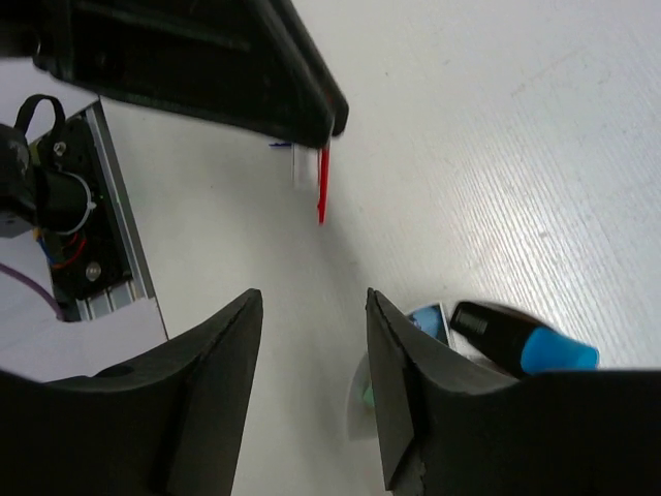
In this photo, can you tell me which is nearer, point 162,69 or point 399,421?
point 399,421

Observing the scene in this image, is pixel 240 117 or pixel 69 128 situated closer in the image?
pixel 240 117

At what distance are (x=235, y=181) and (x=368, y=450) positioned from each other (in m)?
0.27

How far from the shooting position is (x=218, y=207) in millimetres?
399

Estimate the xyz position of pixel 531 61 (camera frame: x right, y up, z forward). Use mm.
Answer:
(164, 157, 327)

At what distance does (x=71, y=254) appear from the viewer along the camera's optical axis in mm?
431

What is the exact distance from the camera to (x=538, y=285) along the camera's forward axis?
1.021 feet

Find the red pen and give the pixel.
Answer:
(323,187)

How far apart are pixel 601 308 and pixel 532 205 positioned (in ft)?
0.30

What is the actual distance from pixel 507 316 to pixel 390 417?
18.3 cm

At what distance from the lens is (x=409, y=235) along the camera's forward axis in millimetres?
343

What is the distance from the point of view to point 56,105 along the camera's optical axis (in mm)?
456

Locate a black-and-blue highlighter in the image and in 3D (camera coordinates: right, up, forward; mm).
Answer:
(522, 343), at (109, -51, 228)

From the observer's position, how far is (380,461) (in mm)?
334

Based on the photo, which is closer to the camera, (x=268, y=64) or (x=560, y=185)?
(x=268, y=64)

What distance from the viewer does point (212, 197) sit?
402 millimetres

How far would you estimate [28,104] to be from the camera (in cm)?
45.9

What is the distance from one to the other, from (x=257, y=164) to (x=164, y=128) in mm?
121

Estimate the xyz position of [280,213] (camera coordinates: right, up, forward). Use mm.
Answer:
(-47, 38, 379)
